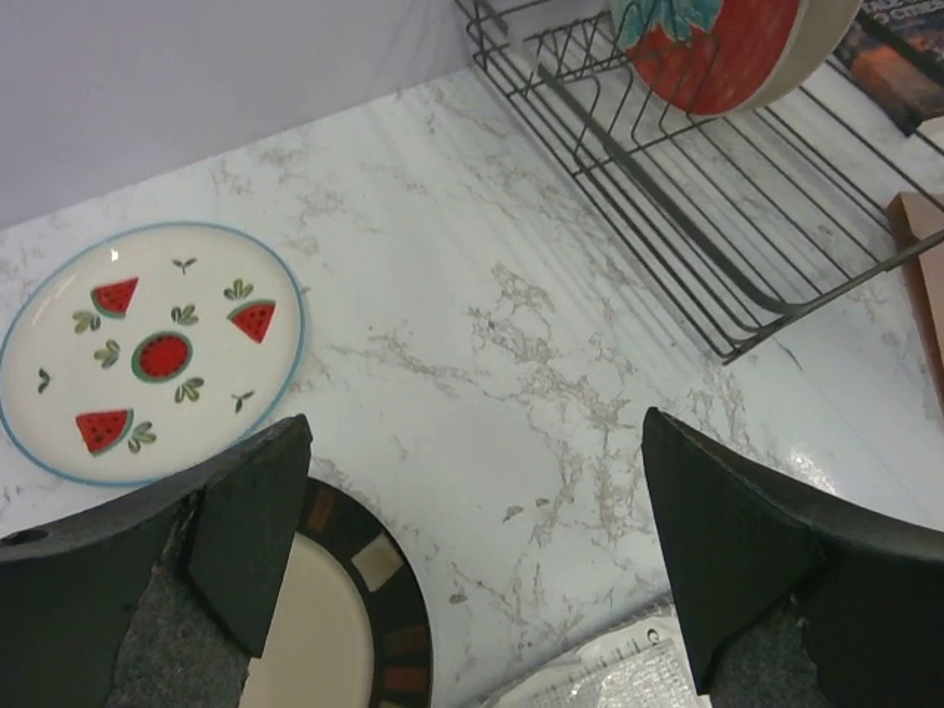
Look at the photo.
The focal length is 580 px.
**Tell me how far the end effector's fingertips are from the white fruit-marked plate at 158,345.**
Around 34.9 centimetres to the white fruit-marked plate at 158,345.

